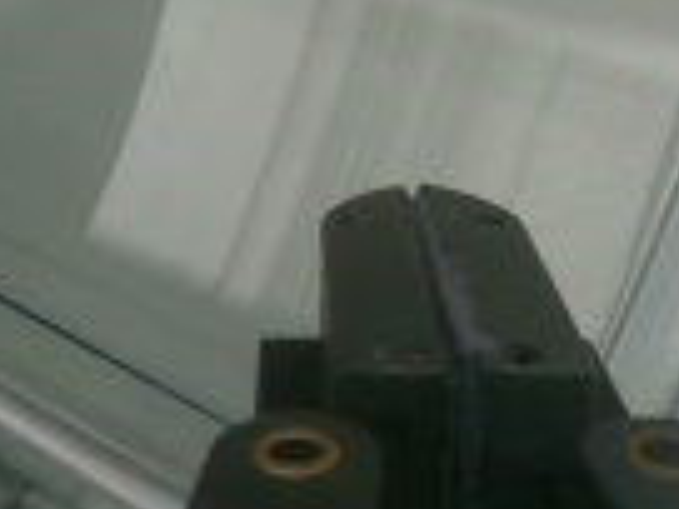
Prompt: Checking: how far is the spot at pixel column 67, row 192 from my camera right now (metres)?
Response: Around 0.237 metres.

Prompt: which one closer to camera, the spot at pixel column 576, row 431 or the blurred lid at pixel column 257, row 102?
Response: The spot at pixel column 576, row 431.

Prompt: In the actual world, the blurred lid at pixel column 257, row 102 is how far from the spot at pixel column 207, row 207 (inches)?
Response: Around 1.1 inches.

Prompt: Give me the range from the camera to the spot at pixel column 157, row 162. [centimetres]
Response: Around 23.7 centimetres.

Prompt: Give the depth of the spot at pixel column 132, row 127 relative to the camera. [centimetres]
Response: Around 24.3 centimetres.

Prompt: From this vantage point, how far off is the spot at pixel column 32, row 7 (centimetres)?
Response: Around 27.0 centimetres.

